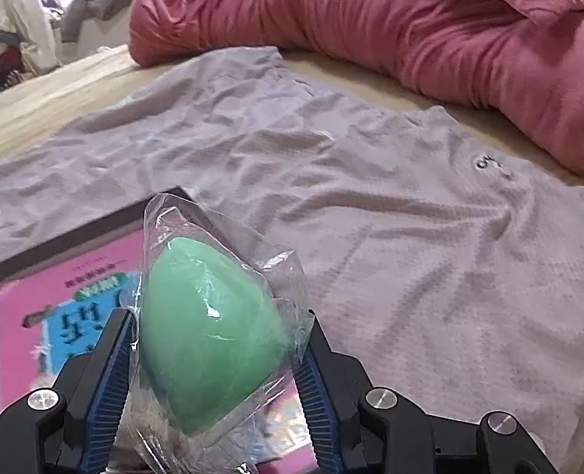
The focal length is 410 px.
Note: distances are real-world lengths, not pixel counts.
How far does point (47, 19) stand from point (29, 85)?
1.120 m

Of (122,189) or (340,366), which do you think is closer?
(340,366)

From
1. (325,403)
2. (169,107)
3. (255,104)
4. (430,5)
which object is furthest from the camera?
(169,107)

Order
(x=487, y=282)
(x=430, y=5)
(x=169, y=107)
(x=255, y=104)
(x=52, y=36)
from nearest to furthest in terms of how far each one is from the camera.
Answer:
1. (x=487, y=282)
2. (x=430, y=5)
3. (x=255, y=104)
4. (x=169, y=107)
5. (x=52, y=36)

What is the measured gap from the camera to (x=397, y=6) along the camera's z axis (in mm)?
511

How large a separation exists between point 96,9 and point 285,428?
3.010 metres

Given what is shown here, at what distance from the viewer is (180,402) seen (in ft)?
0.326

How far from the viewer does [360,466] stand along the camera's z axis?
69 millimetres

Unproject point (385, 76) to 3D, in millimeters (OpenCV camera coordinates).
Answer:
(172, -276, 677)

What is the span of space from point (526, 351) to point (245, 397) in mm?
208

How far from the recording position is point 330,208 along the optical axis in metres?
0.369

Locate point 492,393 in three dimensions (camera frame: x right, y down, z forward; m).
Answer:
(0.122, 0.092, 0.212)

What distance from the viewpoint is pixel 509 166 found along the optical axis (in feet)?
1.205

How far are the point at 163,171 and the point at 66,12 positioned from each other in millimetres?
2702

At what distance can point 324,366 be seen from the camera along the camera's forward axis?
96 millimetres

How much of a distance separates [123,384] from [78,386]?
0.063 feet

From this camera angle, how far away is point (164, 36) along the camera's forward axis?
97.3 centimetres

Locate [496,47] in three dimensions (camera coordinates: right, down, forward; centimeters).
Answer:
(23.6, -20.1, 38.4)

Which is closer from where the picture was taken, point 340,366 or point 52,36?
point 340,366

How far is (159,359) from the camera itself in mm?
101

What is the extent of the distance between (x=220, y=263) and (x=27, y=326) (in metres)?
0.284

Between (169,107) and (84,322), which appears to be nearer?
(84,322)

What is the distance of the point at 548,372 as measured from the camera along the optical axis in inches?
8.37
